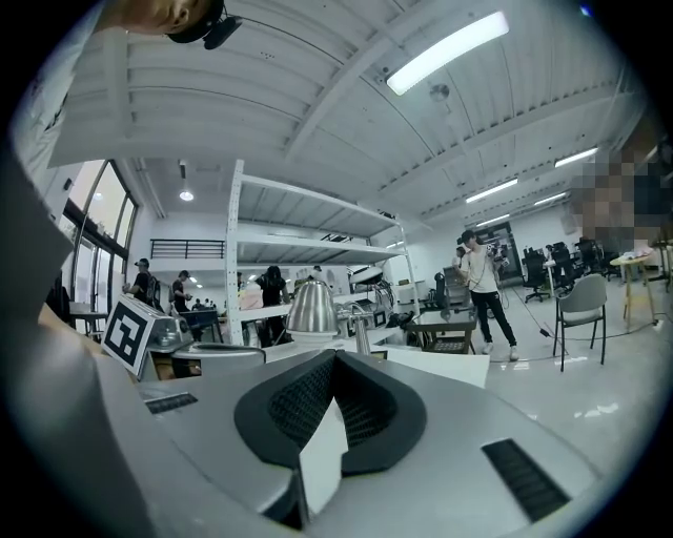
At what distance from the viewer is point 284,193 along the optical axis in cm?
110.3

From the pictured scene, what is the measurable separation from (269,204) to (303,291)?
126.9 cm

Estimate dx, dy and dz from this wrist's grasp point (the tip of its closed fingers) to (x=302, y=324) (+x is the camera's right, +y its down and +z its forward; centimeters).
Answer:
(-2.7, 0.2, 4.6)

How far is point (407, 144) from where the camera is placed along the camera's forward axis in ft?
5.77

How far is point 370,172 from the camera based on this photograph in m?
2.33

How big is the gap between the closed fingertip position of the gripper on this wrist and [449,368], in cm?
53.9

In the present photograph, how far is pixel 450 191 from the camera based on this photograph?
296.5 cm

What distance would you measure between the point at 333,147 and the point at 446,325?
2347 millimetres

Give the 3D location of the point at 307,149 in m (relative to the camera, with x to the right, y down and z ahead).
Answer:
(-0.369, -1.529, 1.727)

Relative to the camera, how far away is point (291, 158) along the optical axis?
161.1cm

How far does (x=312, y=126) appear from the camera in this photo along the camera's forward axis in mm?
1238

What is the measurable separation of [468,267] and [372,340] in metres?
1.47

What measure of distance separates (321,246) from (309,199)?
0.44 m

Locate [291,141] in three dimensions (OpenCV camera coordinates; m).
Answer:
(-0.497, -1.427, 1.448)

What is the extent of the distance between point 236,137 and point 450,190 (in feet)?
13.39

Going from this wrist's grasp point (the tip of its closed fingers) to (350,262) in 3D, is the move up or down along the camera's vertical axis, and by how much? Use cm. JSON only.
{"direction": "up", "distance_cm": 13.8}

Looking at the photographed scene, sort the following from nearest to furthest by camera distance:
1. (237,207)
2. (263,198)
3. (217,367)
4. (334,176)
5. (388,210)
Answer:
(217,367) → (237,207) → (263,198) → (334,176) → (388,210)

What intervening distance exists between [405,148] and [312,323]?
2.65m

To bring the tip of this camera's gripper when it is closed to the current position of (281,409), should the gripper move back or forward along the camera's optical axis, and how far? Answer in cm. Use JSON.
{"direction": "back", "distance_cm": 5.0}

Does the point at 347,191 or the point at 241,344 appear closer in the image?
the point at 241,344

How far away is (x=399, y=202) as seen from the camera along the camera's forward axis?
3.36 m

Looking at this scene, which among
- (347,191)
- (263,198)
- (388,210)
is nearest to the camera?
(263,198)

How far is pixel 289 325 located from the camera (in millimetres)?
160

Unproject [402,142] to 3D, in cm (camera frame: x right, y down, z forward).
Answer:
(89.6, -173.0, 172.6)

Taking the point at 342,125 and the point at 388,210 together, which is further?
the point at 388,210

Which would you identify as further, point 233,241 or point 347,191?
point 347,191

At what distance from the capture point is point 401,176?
244.8cm
